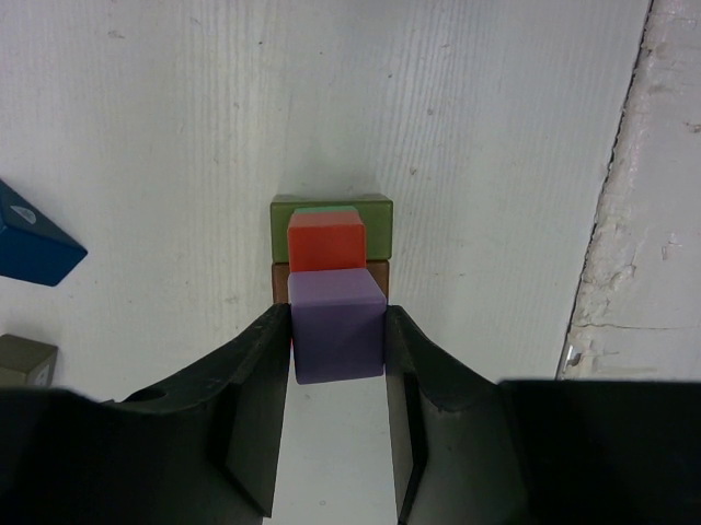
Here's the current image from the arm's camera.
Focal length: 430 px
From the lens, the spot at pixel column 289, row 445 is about 28cm away.
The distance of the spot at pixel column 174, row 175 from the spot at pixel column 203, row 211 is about 2cm.
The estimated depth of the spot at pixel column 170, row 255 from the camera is 23cm.
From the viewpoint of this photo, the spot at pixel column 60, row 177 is 22cm away.
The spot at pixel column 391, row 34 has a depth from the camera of 21cm.
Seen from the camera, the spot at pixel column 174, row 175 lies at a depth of 22cm.
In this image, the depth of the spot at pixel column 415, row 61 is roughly 22cm.
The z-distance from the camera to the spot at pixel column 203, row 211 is 23cm.
